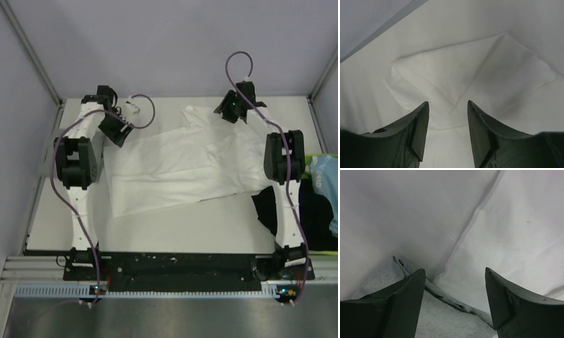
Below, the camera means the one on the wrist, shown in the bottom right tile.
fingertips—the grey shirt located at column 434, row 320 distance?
My estimate: 4.1in.
